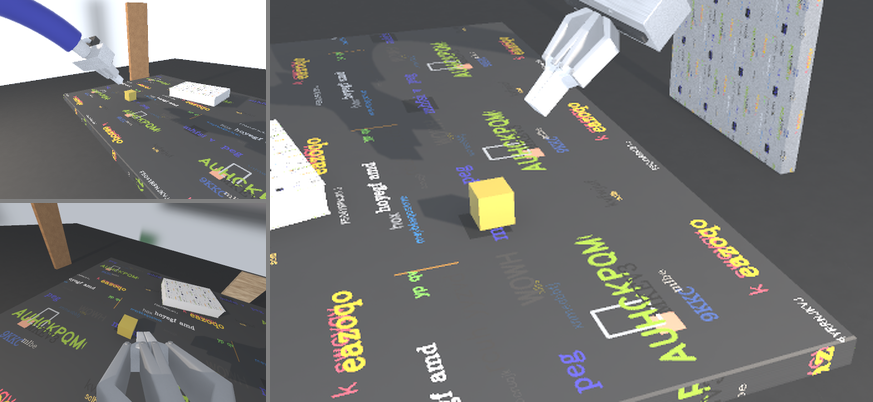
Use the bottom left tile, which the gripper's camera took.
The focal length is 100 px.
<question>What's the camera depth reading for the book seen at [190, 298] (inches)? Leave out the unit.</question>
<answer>14.0</answer>
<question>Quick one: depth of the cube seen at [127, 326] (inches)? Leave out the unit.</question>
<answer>9.0</answer>
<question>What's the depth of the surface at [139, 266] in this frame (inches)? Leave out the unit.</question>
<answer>93.4</answer>
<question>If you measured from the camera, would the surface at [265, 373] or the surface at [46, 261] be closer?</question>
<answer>surface at [265, 373]</answer>
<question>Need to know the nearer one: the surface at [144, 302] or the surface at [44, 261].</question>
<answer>surface at [144, 302]</answer>
